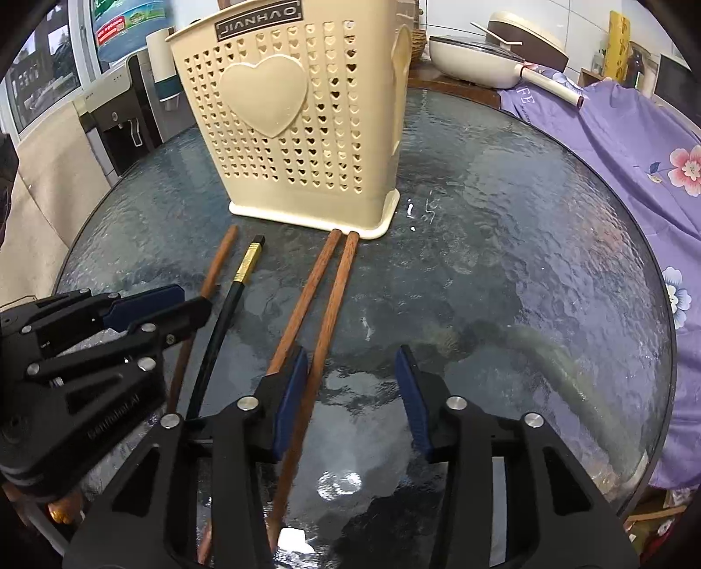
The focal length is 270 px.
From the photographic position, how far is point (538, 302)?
145 millimetres

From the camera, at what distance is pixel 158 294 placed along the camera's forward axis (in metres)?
0.131

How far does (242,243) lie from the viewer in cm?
18.6

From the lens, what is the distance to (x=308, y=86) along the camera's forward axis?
0.103m

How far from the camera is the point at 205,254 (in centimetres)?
18.2

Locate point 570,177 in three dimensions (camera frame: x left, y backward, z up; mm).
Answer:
(-293, -248, 140)

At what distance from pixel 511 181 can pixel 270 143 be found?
0.232m

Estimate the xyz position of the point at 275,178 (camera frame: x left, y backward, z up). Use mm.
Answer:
(50, -165, 69)

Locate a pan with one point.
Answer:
[482, 57]

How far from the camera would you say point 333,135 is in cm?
12.5

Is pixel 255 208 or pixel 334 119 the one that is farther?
pixel 255 208

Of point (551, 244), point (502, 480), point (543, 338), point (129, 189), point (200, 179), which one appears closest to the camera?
point (502, 480)

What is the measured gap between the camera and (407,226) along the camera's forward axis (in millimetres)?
187

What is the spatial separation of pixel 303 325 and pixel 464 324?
0.090 m

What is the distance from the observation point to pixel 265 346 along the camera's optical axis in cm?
13.8

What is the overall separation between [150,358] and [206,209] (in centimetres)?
17.7

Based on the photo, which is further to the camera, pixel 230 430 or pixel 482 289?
pixel 482 289

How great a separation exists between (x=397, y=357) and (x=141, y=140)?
0.962 m
